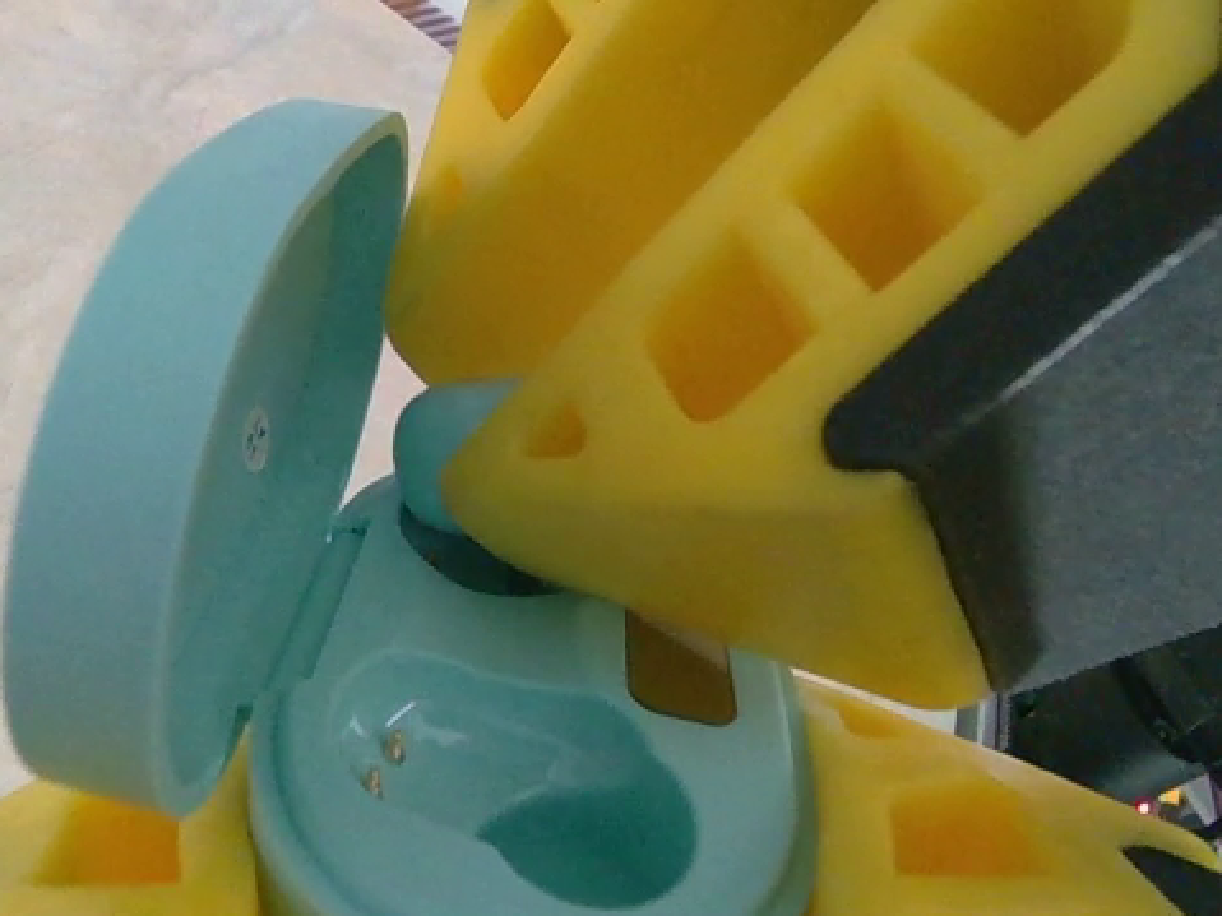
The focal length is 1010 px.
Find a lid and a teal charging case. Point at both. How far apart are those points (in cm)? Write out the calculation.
Lid: pixel (200, 427), depth ≈ 4.4 cm
Teal charging case: pixel (473, 802), depth ≈ 6.8 cm
Gap across the image ≈ 2.9 cm
Depth gap = 6.8 - 4.4 = 2.4 cm
Straight-line distance = √(gap across the image² + depth gap²) = √(2.9² + 2.4²) = 3.8 cm
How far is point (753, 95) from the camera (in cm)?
8.5
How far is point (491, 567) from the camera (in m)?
0.082
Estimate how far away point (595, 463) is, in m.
0.065
